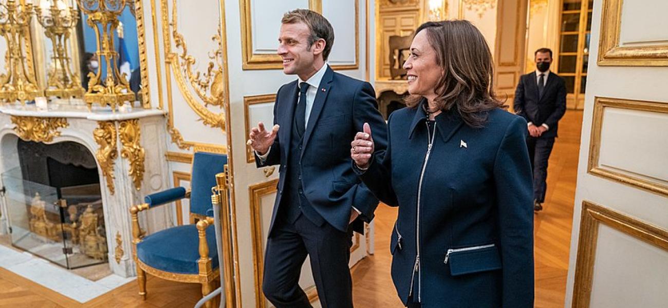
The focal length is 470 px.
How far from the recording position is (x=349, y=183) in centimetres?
199

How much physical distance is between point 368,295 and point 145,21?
2.54 metres

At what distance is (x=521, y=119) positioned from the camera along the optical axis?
1.30 m

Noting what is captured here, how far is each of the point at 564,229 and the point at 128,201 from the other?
12.1 feet

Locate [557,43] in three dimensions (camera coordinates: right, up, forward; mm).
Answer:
(5595, 2769, 11781)

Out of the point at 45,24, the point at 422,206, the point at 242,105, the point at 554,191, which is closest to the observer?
the point at 422,206

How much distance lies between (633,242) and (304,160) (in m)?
1.23

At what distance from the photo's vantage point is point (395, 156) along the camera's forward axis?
145cm

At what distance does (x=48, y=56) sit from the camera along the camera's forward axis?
440 centimetres

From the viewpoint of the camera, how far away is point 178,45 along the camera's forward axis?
3340 millimetres

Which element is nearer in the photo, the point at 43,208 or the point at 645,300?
the point at 645,300

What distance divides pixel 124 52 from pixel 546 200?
4517mm

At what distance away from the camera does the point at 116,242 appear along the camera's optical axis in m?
3.58

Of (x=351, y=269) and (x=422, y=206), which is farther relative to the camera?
(x=351, y=269)

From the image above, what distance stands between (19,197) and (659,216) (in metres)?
4.81

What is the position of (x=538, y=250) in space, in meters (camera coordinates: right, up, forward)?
(1.63, -0.77, 3.77)

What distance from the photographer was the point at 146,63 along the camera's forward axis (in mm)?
3584

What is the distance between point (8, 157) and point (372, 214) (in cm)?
424

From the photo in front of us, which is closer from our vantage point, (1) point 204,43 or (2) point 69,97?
(1) point 204,43

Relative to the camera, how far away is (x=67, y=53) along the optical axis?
4242 millimetres

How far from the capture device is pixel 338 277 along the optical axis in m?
2.05

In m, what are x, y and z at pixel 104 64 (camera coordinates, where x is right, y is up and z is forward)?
(-2.01, 0.78, 4.12)

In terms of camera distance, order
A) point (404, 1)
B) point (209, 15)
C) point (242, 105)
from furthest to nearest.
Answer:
point (404, 1), point (209, 15), point (242, 105)
